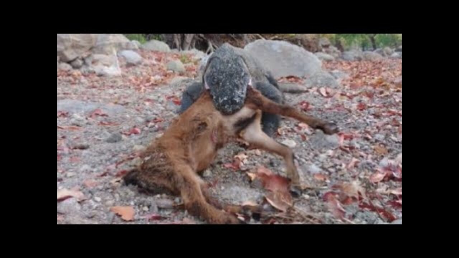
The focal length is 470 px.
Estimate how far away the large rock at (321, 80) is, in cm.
423.4
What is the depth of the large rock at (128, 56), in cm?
558.6
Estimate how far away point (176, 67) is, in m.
5.195
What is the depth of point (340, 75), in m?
4.678
